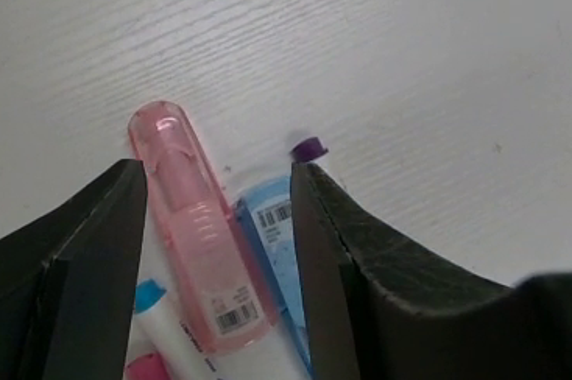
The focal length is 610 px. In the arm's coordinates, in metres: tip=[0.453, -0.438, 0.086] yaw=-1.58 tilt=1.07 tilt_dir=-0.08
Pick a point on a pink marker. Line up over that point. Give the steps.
Pink marker: at (200, 246)
Spot straight below the gripper: (201, 184)
Error right in the picture ~ -0.001 m
Error up in the picture ~ -0.021 m
Picture right, in the arm's axes = (cos(yaw), sin(yaw)) = (cos(-1.58), sin(-1.58)) = (-0.009, -1.000)
Picture up, in the arm's axes = (-sin(yaw), cos(yaw)) = (1.000, -0.009)
Move = error right * picture right + error up * picture up = -0.001 * (-0.009, -1.000) + (-0.021) * (1.000, -0.009) = (-0.021, 0.001) m
Target = tip + move = (0.453, -0.438) + (-0.021, 0.001) = (0.432, -0.437) m
Length of the move = sqrt((-0.021)**2 + 0.001**2) = 0.021 m
Lined up to begin with (within 0.02 m)? 0.021 >= 0.02, so no
